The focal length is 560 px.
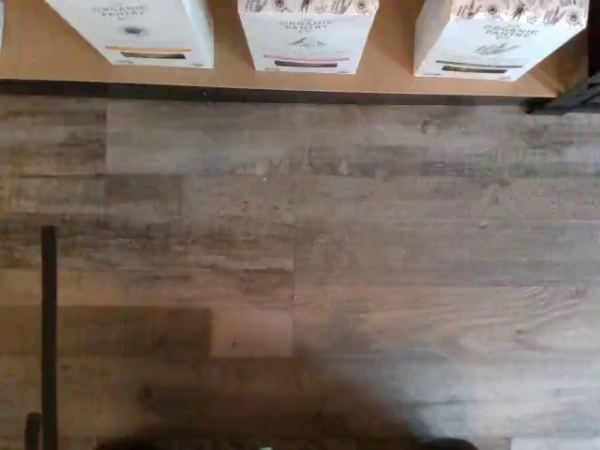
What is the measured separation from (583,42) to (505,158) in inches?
6.38

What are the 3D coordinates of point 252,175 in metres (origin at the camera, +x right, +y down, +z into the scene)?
(-0.073, -0.078, 0.743)

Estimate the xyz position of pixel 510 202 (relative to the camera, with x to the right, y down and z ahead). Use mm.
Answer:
(266, -44, 747)

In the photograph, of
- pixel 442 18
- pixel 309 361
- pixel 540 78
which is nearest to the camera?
pixel 442 18

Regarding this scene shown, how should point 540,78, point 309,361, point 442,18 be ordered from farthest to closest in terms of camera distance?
point 309,361 > point 540,78 > point 442,18

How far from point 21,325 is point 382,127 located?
1.769ft

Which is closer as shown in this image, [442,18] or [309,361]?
[442,18]

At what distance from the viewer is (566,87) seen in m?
0.674

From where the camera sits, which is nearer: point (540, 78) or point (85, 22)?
point (85, 22)

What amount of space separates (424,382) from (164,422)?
0.342m

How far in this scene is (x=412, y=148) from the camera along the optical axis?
748mm

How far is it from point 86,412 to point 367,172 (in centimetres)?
48.2

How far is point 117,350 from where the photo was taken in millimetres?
739

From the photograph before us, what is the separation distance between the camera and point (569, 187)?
29.50 inches

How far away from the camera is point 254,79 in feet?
2.215

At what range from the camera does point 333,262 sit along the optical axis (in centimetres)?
74.1

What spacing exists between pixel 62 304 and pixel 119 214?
13.8cm

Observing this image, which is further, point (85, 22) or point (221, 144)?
point (221, 144)

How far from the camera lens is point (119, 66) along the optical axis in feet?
2.190

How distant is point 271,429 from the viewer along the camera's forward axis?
2.420 ft

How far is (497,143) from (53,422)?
68.4 centimetres

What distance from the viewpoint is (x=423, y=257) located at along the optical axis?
2.438 feet

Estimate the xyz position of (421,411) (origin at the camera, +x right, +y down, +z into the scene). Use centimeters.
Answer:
(14.7, 22.8, 73.9)
